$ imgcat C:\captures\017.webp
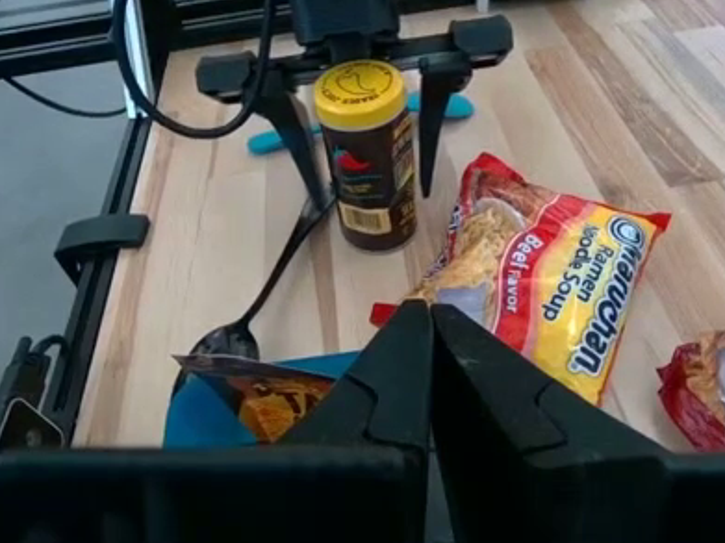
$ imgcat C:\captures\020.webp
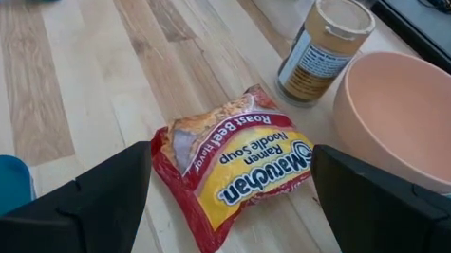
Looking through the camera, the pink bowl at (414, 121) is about 33.4 cm away.
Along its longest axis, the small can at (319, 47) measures 11.7 cm.
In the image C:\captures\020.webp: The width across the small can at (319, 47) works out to 5.4 cm.
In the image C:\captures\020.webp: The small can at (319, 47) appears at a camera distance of 28.6 cm.
